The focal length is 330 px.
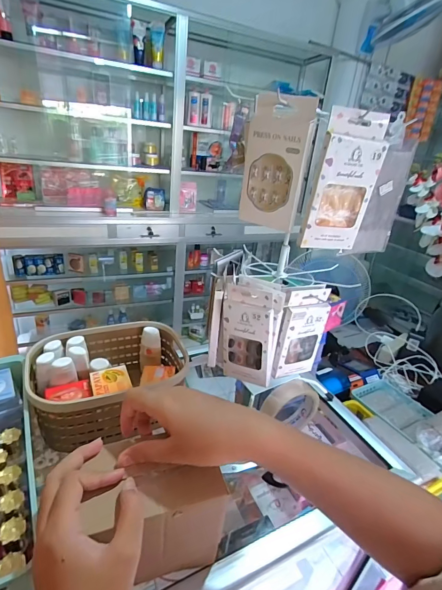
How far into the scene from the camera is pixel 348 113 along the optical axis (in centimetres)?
32.8

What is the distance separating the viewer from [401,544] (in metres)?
0.274

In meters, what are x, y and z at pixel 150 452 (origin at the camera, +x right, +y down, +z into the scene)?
(-0.065, 0.145, 0.305)

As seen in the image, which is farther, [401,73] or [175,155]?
[401,73]

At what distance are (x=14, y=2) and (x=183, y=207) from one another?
3.553 ft

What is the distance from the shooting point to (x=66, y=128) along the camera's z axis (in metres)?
1.664

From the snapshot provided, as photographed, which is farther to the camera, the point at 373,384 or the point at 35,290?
the point at 35,290

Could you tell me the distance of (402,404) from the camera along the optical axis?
859mm

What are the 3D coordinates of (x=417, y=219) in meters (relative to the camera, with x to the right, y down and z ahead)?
(0.667, -0.254, 1.121)

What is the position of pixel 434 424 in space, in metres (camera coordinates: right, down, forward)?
(0.454, 0.275, 0.702)

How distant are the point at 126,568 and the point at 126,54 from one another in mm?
1963

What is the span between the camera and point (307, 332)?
473 millimetres

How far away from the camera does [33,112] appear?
158.4 cm

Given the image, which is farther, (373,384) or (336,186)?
(373,384)

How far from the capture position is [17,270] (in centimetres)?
162.0

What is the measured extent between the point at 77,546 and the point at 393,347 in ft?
3.613

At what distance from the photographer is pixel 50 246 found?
1699 millimetres

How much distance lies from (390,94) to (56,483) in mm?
2721

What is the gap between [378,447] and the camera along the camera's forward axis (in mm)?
506

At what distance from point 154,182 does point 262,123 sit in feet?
5.772

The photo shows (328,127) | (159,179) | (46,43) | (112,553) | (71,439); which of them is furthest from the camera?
(159,179)

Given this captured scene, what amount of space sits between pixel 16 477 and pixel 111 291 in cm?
156.2

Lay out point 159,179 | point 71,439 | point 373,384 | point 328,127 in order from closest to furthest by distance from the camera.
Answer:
point 328,127, point 71,439, point 373,384, point 159,179
